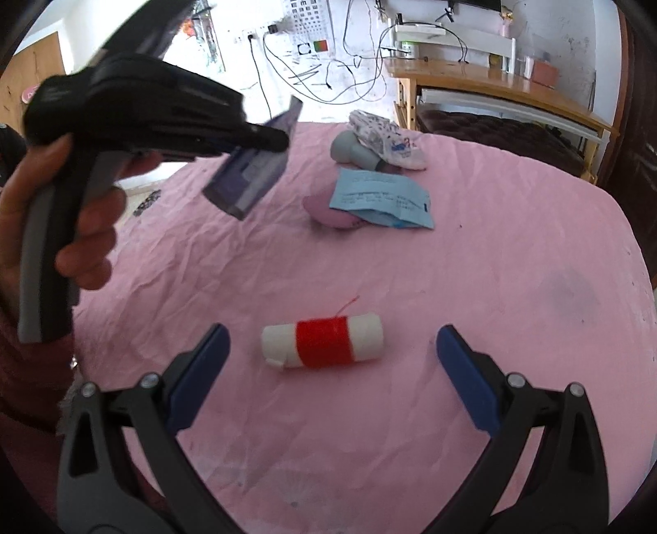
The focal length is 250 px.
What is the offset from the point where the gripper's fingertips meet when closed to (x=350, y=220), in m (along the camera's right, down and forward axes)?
(0.010, -0.062, 0.037)

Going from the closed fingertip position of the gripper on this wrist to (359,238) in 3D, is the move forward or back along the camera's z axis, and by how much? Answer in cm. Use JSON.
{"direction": "forward", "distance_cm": 3.6}

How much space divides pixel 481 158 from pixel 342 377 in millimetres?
246

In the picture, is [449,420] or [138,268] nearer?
[449,420]

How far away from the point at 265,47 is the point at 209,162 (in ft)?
4.590

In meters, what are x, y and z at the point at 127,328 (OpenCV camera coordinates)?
(-0.149, 0.050, 0.134)

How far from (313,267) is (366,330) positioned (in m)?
0.062

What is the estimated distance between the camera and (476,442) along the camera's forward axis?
76 millimetres

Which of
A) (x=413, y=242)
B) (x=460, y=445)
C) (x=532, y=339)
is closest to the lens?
(x=460, y=445)

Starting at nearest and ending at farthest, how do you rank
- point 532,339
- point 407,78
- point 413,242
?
point 532,339, point 413,242, point 407,78

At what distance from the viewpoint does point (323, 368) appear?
112 mm

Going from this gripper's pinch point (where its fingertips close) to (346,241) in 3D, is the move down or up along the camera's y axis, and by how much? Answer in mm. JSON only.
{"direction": "up", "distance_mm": 48}

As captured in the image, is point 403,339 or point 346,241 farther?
point 346,241

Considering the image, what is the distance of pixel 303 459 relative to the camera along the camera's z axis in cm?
8.4

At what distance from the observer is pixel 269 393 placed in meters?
0.106

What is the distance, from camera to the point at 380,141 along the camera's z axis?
0.196 metres

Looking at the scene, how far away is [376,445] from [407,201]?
0.151 m

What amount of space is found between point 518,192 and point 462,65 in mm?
1219

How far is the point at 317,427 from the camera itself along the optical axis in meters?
0.094

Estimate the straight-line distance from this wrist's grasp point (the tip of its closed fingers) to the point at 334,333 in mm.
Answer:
25

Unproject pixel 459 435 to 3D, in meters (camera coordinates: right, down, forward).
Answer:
(0.056, 0.077, 0.081)

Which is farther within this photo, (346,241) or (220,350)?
(346,241)

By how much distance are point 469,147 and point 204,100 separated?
0.852 feet

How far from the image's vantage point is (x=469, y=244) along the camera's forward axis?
0.493 feet

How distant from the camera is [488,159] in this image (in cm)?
21.5

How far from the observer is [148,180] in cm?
194.4

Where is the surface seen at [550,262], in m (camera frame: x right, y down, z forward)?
(0.154, 0.002, 0.129)
